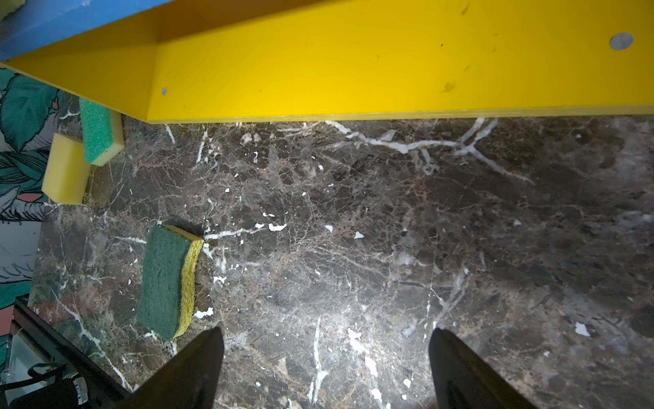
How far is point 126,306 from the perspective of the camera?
32.7 cm

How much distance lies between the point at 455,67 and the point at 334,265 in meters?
0.17

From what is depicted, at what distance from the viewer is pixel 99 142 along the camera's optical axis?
349mm

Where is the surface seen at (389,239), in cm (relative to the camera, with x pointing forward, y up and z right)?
(19.0, -2.2, 5.4)

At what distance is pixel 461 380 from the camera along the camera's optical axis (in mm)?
73

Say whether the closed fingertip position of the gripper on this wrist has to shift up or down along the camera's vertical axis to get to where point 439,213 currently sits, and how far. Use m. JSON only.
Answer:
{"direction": "up", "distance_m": 0.049}

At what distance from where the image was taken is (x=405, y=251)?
0.603 feet

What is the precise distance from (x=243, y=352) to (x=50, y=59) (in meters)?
0.34

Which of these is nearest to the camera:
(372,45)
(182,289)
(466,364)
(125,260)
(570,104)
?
(466,364)

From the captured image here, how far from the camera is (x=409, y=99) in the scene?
18.1 centimetres

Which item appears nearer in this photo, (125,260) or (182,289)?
(182,289)

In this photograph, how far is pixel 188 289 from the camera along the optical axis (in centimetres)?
26.8

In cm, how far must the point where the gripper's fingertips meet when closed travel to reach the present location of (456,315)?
12.4

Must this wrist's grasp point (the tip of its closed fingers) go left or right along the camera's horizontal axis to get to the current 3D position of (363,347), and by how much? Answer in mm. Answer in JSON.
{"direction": "right", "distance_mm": 34}

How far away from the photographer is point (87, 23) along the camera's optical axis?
0.13m

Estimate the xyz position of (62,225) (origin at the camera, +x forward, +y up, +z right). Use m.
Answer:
(0.422, -0.023, -0.483)

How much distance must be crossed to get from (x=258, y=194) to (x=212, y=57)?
0.17 m

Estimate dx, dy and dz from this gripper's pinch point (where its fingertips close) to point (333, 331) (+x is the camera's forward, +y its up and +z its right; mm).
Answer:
(109, -48, 10)

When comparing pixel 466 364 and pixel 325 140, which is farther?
pixel 325 140

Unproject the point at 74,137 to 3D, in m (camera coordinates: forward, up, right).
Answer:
(0.425, 0.130, -0.464)

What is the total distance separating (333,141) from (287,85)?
0.07m

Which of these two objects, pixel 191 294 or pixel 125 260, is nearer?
pixel 191 294

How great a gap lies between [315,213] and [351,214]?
0.04 meters

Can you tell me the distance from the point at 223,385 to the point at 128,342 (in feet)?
0.59

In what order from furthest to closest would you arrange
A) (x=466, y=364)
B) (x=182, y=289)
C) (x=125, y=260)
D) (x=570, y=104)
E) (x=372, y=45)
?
(x=125, y=260) → (x=182, y=289) → (x=372, y=45) → (x=570, y=104) → (x=466, y=364)

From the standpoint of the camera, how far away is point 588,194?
0.14 meters

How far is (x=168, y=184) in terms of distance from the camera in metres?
0.31
